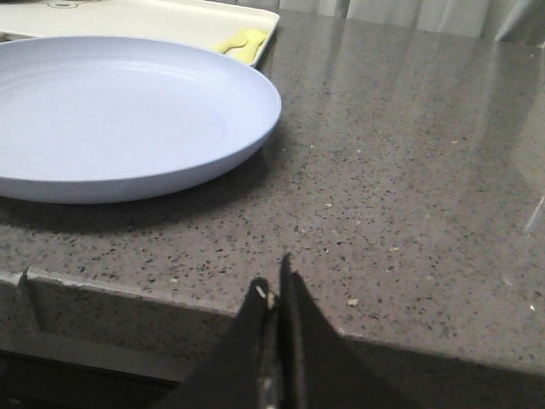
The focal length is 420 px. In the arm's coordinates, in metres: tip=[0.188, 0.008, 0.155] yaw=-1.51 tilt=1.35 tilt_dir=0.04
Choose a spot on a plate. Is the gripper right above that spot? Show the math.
Plate: pixel (111, 119)
Going straight down, the gripper lands at: (268, 407)
Offset right in the image ≈ -0.112 m
Offset up in the image ≈ 0.195 m
Image right, in the arm's axes = (cos(yaw), sin(yaw)) = (cos(-1.51), sin(-1.51)) = (0.061, -0.998)
Image up, in the arm's axes = (-sin(yaw), cos(yaw)) = (0.998, 0.061)
Move = offset right × image right + offset up × image up = -0.112 × (0.061, -0.998) + 0.195 × (0.998, 0.061) = (0.188, 0.124) m
New position = tip + move = (0.188, 0.008) + (0.188, 0.124) = (0.376, 0.132) m
Length of the move = √(0.188² + 0.124²) = 0.225 m
Lined up (within 0.02 m)? 0.225 ≥ 0.02, so no
